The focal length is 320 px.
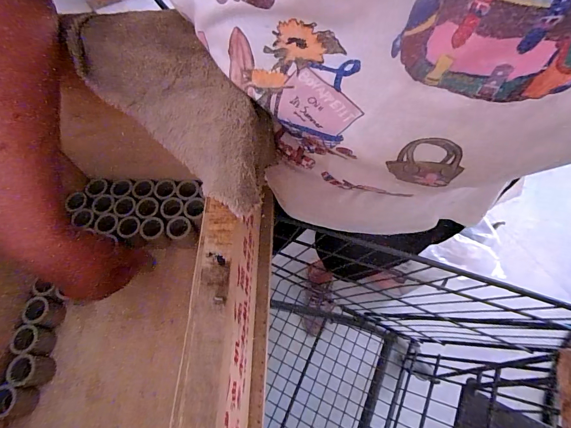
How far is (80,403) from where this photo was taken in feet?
1.131

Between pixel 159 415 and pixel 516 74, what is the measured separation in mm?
410

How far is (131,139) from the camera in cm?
42.0

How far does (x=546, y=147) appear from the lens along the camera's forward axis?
0.600ft

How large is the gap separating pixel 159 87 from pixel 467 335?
24.02 inches

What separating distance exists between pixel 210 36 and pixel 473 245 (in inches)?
35.17

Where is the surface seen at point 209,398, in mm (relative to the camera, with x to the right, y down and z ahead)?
(-30, 72, 125)

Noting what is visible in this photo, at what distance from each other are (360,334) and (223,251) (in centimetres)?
64.9

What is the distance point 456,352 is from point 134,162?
670mm

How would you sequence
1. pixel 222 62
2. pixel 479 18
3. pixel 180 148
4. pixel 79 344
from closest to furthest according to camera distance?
1. pixel 479 18
2. pixel 222 62
3. pixel 180 148
4. pixel 79 344

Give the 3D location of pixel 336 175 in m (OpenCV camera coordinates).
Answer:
(0.039, -0.031, 0.262)

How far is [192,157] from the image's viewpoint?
0.690 feet

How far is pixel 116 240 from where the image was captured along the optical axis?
0.395 metres

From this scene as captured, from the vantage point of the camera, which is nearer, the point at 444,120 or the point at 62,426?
the point at 444,120

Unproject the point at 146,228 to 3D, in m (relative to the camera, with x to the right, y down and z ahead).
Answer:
(-0.182, 0.019, 0.405)

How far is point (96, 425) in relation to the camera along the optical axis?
336 millimetres

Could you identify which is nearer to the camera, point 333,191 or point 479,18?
point 479,18

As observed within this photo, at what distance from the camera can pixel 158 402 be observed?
13.68 inches

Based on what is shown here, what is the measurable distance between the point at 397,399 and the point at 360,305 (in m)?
0.209

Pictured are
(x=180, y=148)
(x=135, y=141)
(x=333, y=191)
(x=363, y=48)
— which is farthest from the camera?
(x=135, y=141)

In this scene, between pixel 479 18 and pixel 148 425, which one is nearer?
pixel 479 18

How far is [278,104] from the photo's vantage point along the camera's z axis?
0.651ft

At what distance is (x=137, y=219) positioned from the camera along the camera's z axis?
16.16 inches
